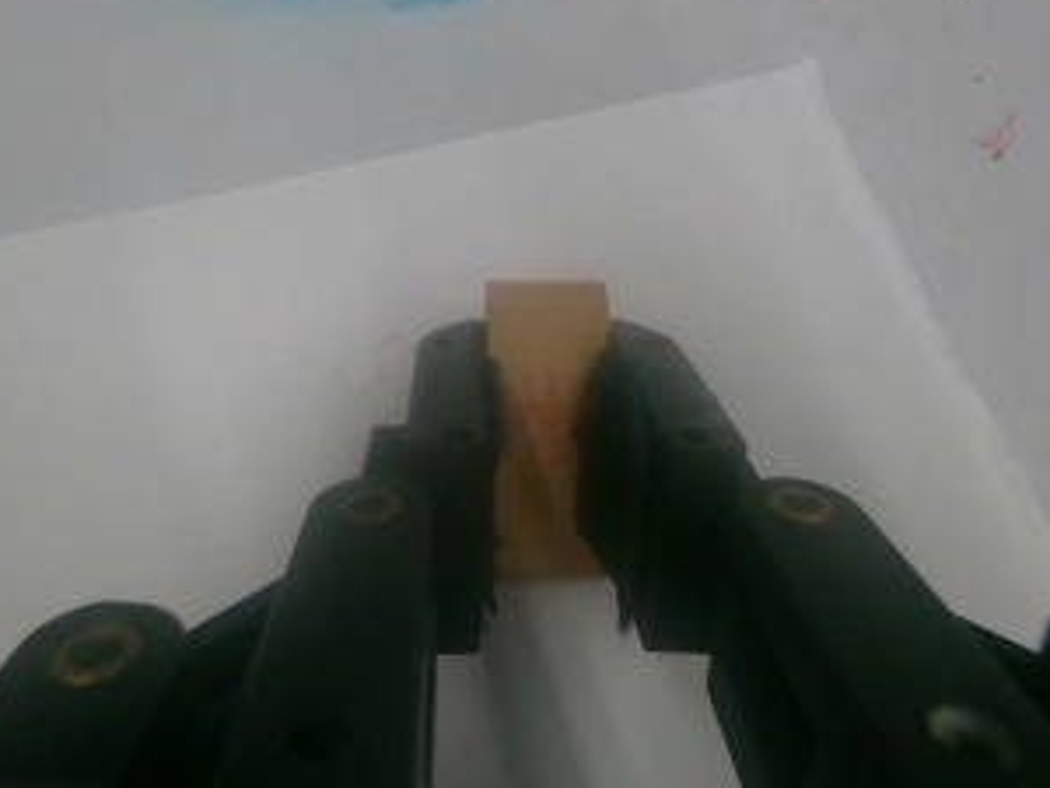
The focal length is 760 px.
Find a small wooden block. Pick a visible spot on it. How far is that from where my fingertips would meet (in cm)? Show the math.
Where the fingertips would meet: at (538, 411), depth ≈ 11.2 cm
Small wooden block: at (544, 316), depth ≈ 9.5 cm
Forward = object depth − fingertip depth = 9.5 − 11.2 = -1.7 cm
Right of the fingertips ≈ -0.1 cm
Down from the fingertips ≈ -1.3 cm
Straight-line distance = √(forward² + right² + down²) = √((-1.7)² + (-0.1)² + (-1.3)²) = 2.1 cm
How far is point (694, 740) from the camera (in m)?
0.100
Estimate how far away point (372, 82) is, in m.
0.129
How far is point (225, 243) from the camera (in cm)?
11.8
